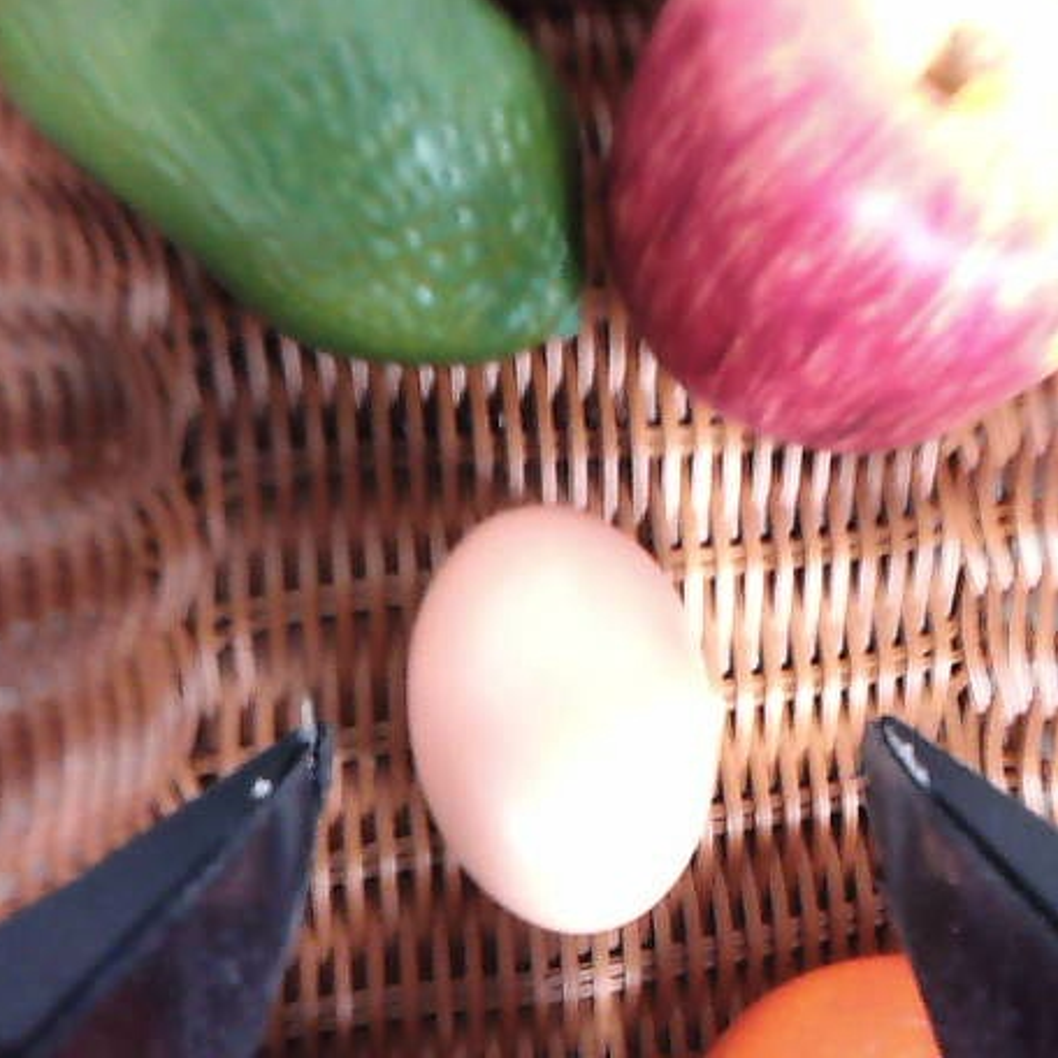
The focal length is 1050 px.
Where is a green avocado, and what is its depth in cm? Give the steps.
Location: (298, 145)
Edge pixels: (68, 154), (574, 154)
Span in the image = 574 − 68 = 506 px
Physical span ≈ 5.9 cm
Depth = focal length × physical span / span in the image = 1050 × 5.9 / 506 = 12.2 cm
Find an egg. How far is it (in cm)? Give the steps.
Location: (560, 718)
Edge pixels: (566, 509), (566, 933)
Span in the image = 933 − 509 = 424 px
Physical span ≈ 5.9 cm
Depth = focal length × physical span / span in the image = 1050 × 5.9 / 424 = 14.6 cm
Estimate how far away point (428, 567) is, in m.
0.17
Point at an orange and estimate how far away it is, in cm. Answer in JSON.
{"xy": [834, 1017], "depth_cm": 14.8}
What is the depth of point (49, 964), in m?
0.08
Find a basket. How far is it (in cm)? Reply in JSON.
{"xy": [45, 525], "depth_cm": 13.6}
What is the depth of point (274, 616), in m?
0.17
